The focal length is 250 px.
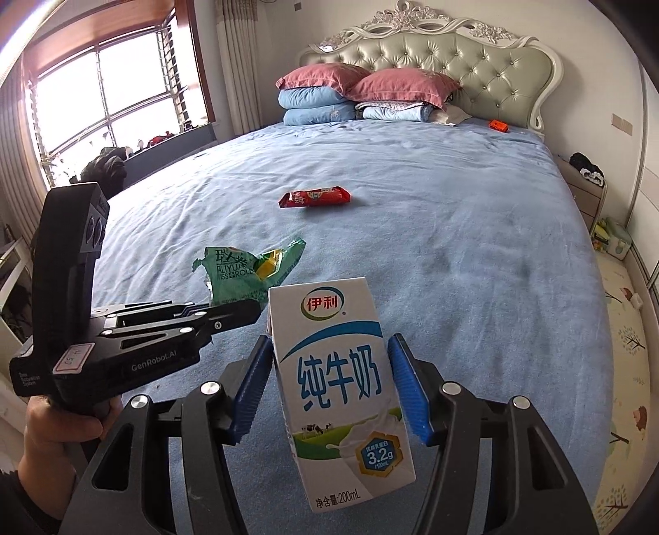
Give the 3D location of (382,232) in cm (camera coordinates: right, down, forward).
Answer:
(6.9, -5.6, 31.1)

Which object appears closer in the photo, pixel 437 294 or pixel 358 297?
pixel 358 297

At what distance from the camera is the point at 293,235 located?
33.5 centimetres

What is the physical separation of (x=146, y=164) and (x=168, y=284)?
6.401 feet

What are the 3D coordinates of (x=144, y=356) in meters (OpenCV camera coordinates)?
(-0.081, 0.035, 0.086)

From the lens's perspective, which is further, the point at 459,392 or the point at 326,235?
the point at 326,235

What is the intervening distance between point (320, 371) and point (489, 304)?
0.607 feet

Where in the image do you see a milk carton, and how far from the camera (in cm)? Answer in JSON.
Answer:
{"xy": [342, 395], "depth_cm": 9.8}

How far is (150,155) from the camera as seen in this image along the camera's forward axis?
1494mm

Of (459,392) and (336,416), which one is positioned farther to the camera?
(336,416)

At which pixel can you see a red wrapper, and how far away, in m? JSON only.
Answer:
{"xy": [315, 198], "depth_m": 0.379}

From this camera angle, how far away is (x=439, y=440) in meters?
0.062

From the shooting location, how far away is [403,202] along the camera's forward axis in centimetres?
36.9

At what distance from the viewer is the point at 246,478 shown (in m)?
0.117

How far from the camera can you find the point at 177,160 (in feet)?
5.541

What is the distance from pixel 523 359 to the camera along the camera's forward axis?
0.154 m

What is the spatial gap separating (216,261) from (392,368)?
0.488 feet

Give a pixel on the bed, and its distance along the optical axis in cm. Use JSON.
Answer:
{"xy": [474, 247], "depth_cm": 26.8}

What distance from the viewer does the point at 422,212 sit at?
1.116 feet

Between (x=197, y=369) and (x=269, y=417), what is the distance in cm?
8.1
